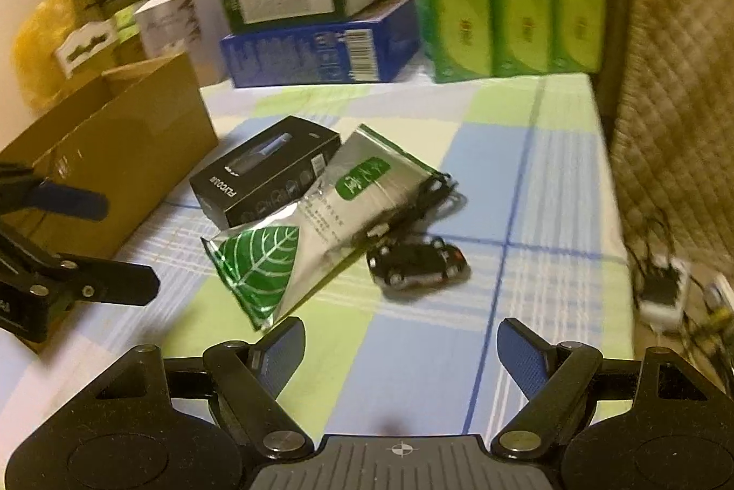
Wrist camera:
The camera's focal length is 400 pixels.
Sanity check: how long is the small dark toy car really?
Roughly 6.4 centimeters
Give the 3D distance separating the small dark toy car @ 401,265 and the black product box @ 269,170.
Roughly 14.5 centimeters
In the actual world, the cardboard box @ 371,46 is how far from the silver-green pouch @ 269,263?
Roughly 34.3 centimeters
